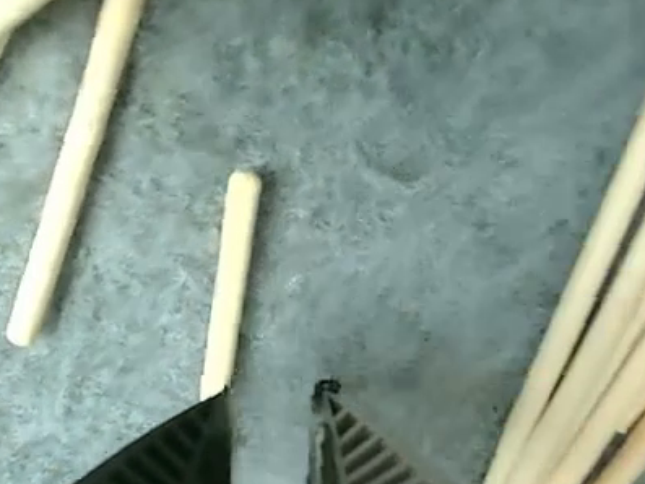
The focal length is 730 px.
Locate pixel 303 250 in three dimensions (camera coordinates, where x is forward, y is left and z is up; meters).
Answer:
(0.136, 0.004, -0.002)

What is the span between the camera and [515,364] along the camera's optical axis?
0.150 m

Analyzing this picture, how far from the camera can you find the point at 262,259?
13.6 cm

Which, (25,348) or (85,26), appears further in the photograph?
(25,348)

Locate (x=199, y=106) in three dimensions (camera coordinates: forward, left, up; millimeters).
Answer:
(125, 21, 23)

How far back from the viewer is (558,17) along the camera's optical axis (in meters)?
0.125

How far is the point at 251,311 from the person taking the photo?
0.140m

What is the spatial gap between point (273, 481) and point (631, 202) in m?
0.090

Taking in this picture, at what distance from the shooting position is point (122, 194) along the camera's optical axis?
0.130 metres

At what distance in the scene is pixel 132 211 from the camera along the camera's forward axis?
0.430ft

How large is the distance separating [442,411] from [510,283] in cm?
3.1

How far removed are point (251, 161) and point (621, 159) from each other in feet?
0.214

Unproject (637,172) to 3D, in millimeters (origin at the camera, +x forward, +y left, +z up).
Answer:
(134, -55, 12)

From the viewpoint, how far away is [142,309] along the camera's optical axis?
0.138 meters

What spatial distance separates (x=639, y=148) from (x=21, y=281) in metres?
0.112

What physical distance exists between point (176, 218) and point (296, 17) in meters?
0.040

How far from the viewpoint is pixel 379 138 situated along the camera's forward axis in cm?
13.0

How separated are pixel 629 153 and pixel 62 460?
0.126m

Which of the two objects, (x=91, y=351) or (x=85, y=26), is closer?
(x=85, y=26)

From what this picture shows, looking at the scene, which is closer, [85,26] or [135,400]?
[85,26]

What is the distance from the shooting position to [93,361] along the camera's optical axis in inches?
5.57
